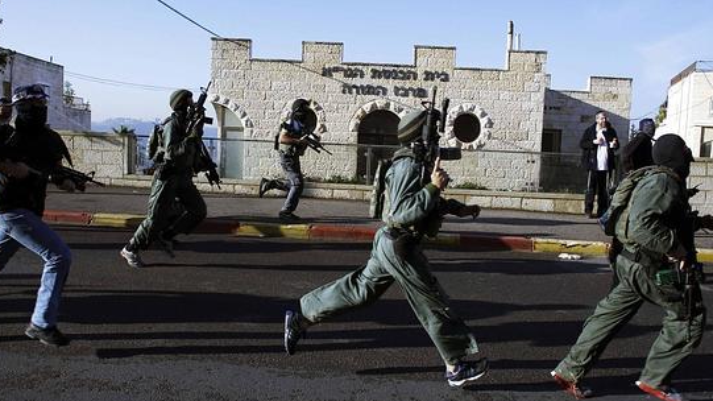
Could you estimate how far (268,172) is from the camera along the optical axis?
13.8m

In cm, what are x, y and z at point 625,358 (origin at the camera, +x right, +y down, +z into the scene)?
(189, 111, 468)

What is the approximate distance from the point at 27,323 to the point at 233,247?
3.62 metres

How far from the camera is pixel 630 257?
383 centimetres

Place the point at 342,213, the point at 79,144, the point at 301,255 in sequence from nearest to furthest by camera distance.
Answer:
1. the point at 301,255
2. the point at 342,213
3. the point at 79,144

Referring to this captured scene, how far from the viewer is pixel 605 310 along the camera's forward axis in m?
3.96

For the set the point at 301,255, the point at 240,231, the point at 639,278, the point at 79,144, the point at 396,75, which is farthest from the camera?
the point at 396,75

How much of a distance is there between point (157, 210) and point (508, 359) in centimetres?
402

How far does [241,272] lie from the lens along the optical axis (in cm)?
702

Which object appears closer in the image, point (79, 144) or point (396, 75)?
point (79, 144)

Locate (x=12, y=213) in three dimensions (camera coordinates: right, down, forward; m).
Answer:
(-2.22, 0.08, 4.35)

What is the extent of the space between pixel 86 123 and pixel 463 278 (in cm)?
4788

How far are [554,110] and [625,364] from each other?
19.9 meters

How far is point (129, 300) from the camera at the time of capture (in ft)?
18.8

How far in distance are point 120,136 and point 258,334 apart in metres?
10.4

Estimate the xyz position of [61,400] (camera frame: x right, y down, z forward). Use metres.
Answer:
(-1.62, 1.09, 3.69)

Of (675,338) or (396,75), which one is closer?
(675,338)

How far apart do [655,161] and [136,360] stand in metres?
3.45

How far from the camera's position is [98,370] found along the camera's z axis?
164 inches

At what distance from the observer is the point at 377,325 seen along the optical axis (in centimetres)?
523

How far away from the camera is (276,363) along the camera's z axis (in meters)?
4.37

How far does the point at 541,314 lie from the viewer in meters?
5.80

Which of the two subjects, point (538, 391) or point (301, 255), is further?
point (301, 255)
